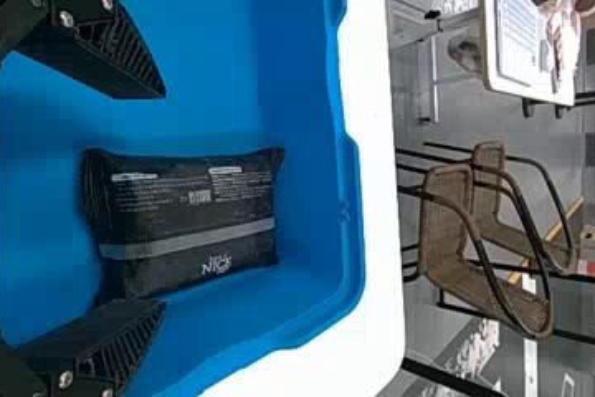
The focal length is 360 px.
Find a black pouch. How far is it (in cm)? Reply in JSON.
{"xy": [177, 210], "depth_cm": 20.2}
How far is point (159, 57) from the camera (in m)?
0.22
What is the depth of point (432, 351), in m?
2.25
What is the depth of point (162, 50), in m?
0.22
